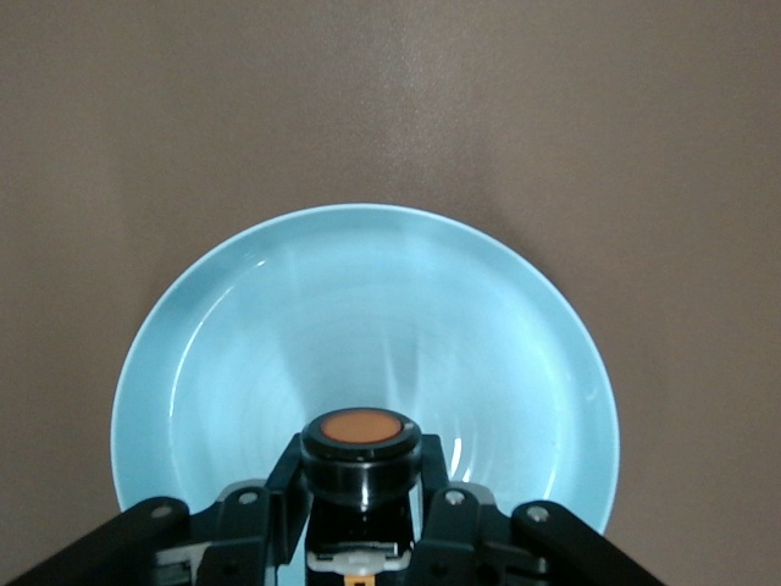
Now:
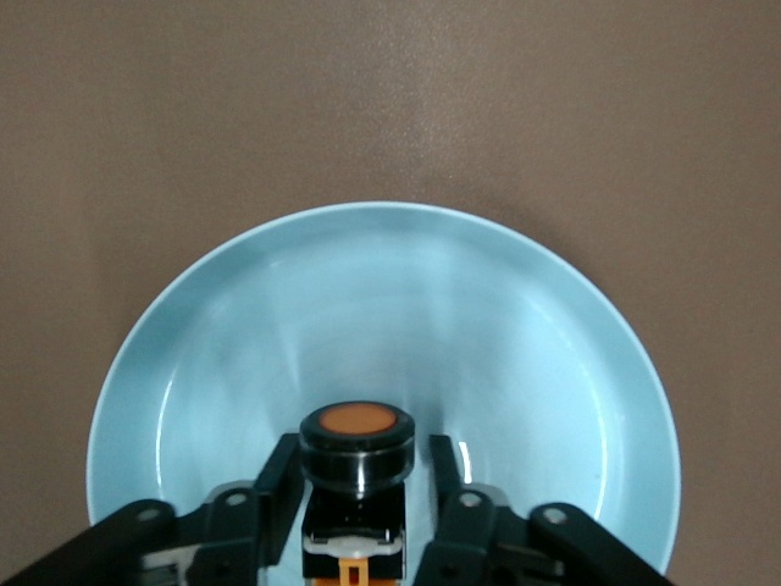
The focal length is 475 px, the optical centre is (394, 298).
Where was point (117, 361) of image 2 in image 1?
[136, 344]
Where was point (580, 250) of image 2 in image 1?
[537, 246]
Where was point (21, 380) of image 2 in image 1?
[48, 363]
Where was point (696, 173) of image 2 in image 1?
[636, 179]
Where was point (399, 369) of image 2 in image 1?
[381, 350]
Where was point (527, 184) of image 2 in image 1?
[491, 189]
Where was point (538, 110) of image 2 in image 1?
[499, 124]
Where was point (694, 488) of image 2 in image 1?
[640, 454]
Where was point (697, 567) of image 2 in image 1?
[643, 522]
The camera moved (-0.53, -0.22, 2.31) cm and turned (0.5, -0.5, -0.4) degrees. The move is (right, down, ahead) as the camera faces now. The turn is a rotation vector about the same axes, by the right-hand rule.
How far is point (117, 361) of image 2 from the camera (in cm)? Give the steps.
Match in image 1: (136, 344)
Lens distortion: small
Corrected for the turn = (136, 344) rotated by (-0.5, 0.5, 0.4) degrees = (141, 346)
Shift in x = 141 - 117 = 24 px
Pixels from centre = 141 - 394 = -253 px
Depth = (focal length * move right - pixels from centre * move ahead) / shift = (475 * (-0.53) - (-253) * 2.31) / 24 = (-251.75 - (-584.43)) / 24 = 332.68 / 24 = 13.9 cm
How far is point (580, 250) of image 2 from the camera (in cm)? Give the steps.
Match in image 1: (537, 246)
Lens distortion: small
Corrected for the turn = (537, 246) rotated by (-0.5, 0.5, 0.4) degrees = (542, 251)
Shift in x = 542 - 580 = -38 px
Pixels from centre = 542 - 394 = 148 px
Depth = (focal length * move right - pixels from centre * move ahead) / shift = (475 * (-0.53) - 148 * 2.31) / (-38) = (-251.75 - 341.88) / (-38) = -593.63 / (-38) = 15.6 cm
